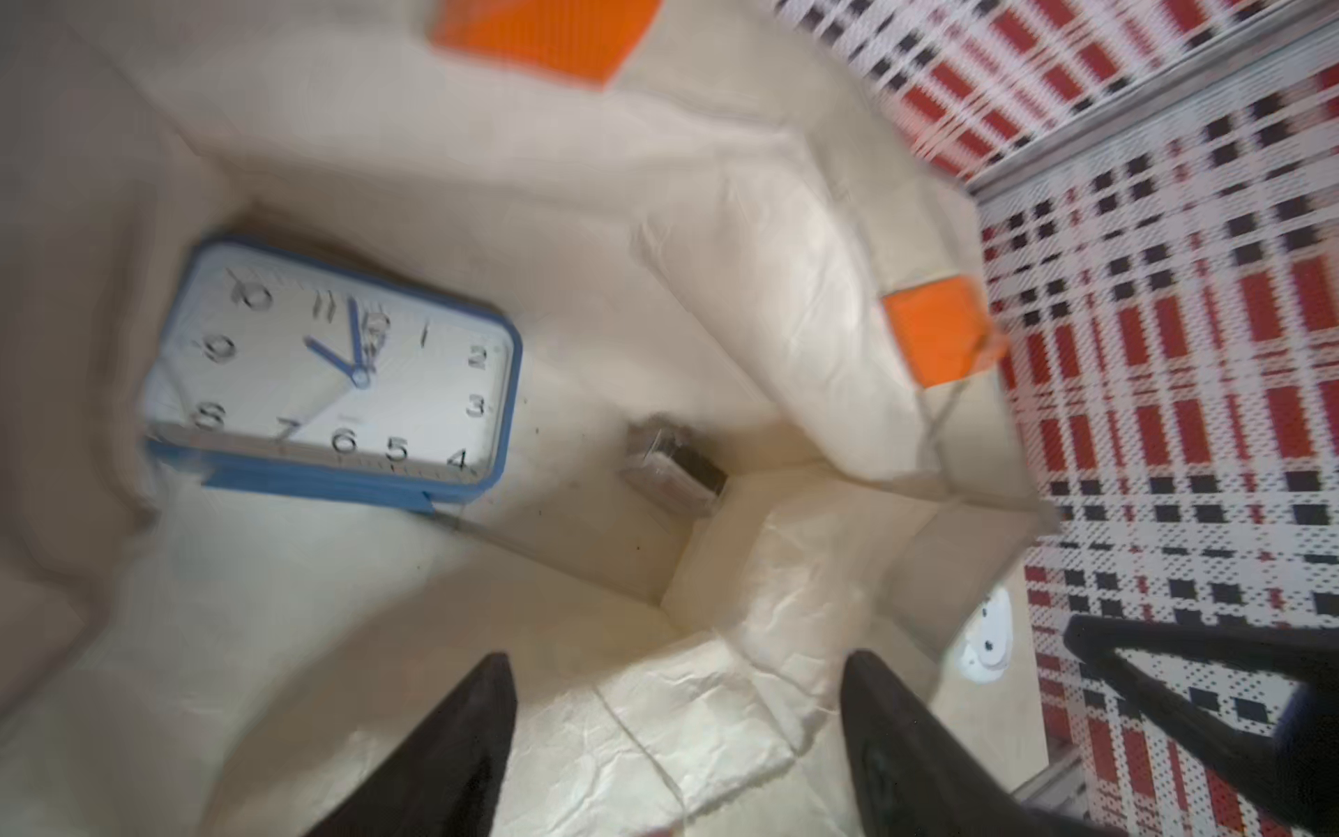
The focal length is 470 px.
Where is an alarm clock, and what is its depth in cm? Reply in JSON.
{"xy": [332, 369], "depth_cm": 23.2}
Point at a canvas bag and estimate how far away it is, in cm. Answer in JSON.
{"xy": [724, 289], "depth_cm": 20.7}
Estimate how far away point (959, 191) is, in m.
0.67
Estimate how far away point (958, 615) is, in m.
0.16
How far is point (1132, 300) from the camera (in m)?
0.58
